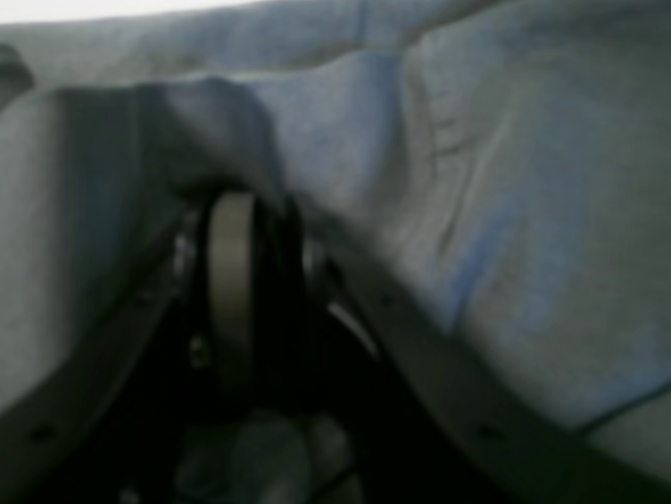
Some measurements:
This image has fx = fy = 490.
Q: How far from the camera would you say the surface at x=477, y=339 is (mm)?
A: It's about 98 mm away.
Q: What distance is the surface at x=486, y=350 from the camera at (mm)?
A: Estimated at 98 mm.
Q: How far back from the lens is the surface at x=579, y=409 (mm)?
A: Its depth is about 96 mm.
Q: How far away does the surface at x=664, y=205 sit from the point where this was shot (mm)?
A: It's roughly 107 mm from the lens.
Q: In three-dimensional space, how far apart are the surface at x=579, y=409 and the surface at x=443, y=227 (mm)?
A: Approximately 41 mm.
